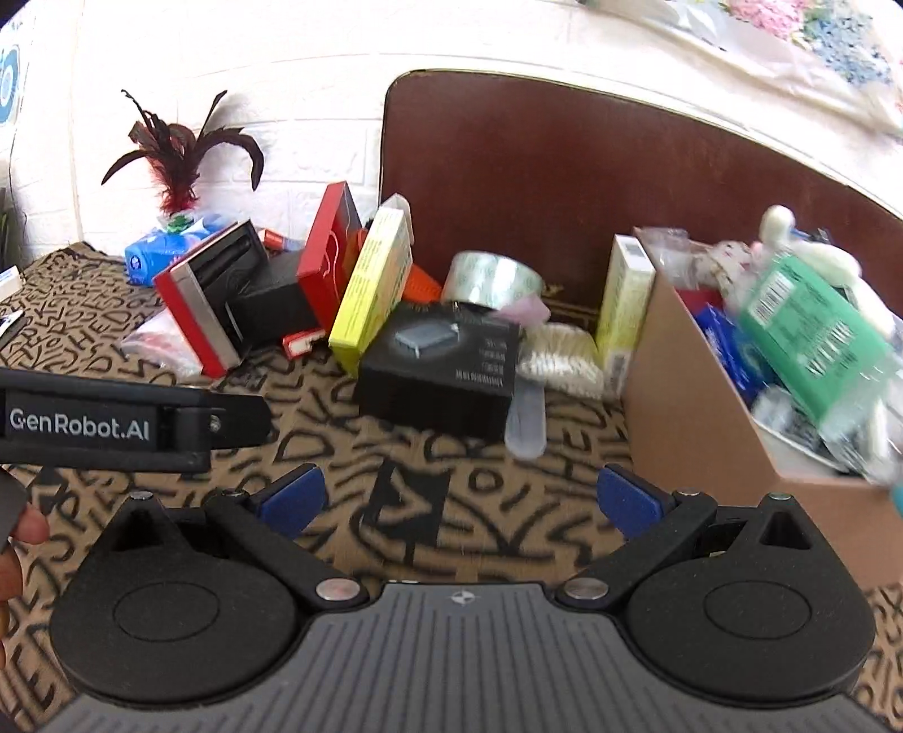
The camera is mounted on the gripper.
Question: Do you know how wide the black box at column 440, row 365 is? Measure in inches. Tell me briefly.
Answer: roughly 3.9 in

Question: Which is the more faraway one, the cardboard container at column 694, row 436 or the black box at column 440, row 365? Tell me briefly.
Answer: The black box sits farther back.

